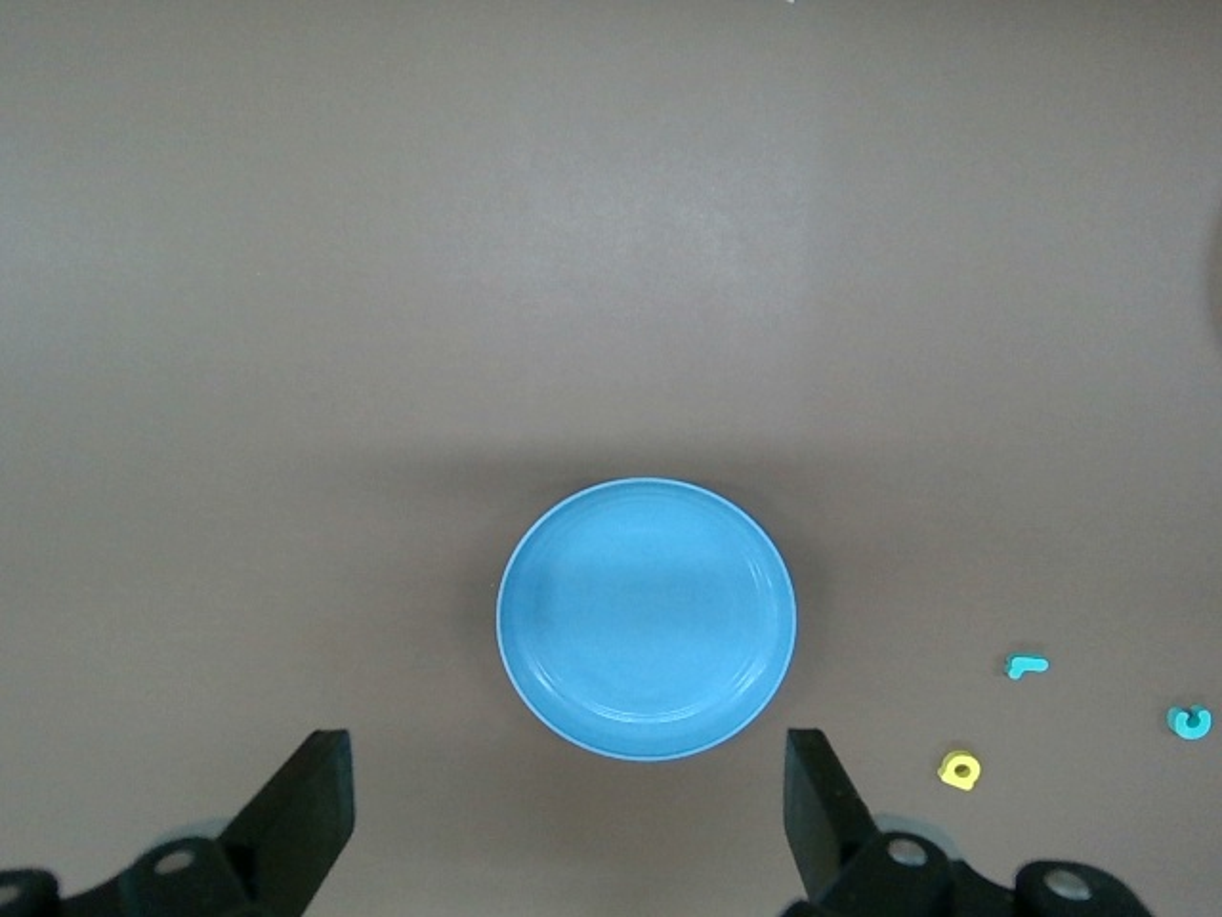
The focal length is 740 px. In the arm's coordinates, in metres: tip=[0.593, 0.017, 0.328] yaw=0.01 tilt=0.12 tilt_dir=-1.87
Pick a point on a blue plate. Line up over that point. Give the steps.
Blue plate: pixel (648, 616)
Spot straight below the gripper: (620, 459)
Offset right in the picture ≈ 0.018 m
Offset up in the picture ≈ -0.109 m
Picture right, in the arm's axes = (cos(yaw), sin(yaw)) = (cos(0.01), sin(0.01)) = (1.000, 0.010)
Picture up, in the arm's axes = (-sin(yaw), cos(yaw)) = (-0.010, 1.000)
Move = offset right × picture right + offset up × picture up = 0.018 × (1.000, 0.010) + (-0.109) × (-0.010, 1.000) = (0.019, -0.109) m
New position = tip + move = (0.593, 0.017) + (0.019, -0.109) = (0.612, -0.092) m
Distance to move = √(0.019² + (-0.109)²) = 0.111 m
Already lined up (within 0.02 m)? 0.111 ≥ 0.02, so no
